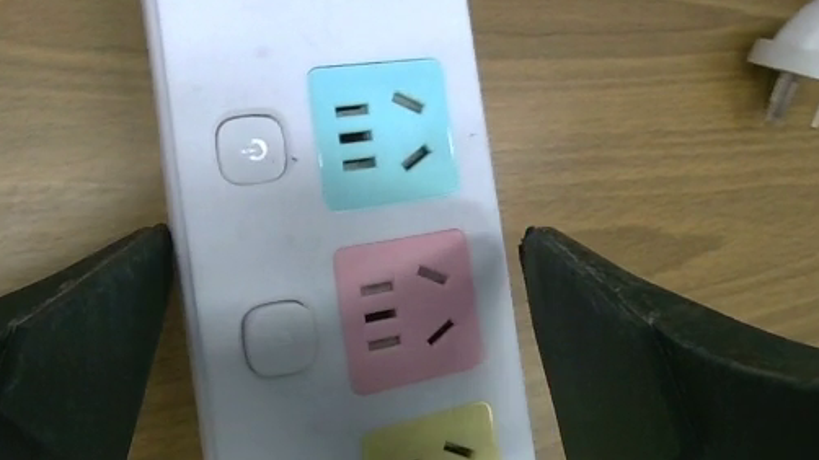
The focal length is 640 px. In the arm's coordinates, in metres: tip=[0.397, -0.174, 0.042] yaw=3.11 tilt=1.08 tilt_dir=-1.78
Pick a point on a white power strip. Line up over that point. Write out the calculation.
White power strip: pixel (336, 258)
Going straight down, the gripper lands at: (348, 238)
Error right in the picture ~ -0.005 m
Error up in the picture ~ -0.005 m
Picture right, in the arm's axes = (cos(yaw), sin(yaw)) = (cos(3.11), sin(3.11)) = (-1.000, 0.032)
Picture up, in the arm's axes = (-sin(yaw), cos(yaw)) = (-0.032, -1.000)
Move = error right * picture right + error up * picture up = -0.005 * (-1.000, 0.032) + (-0.005) * (-0.032, -1.000) = (0.005, 0.005) m
Target = tip + move = (0.397, -0.174) + (0.005, 0.005) = (0.402, -0.169) m
Distance to move = sqrt(0.005**2 + 0.005**2) = 0.007 m
Lined up to begin with (within 0.02 m)? 0.007 < 0.02, so yes
